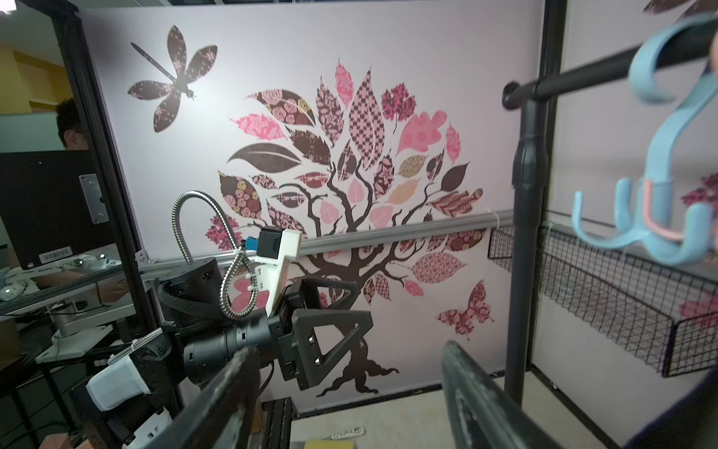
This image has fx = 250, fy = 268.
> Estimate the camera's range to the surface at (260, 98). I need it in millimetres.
I'd say 561mm.
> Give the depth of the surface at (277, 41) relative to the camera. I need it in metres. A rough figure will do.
I'd estimate 0.54m.
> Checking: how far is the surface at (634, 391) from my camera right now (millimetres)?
The depth is 531mm.
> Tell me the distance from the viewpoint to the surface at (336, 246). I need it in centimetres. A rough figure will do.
About 63cm from the camera.
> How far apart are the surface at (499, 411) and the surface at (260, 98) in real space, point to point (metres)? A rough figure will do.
Around 0.62m, point to point.
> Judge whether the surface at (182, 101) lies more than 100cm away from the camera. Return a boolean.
False
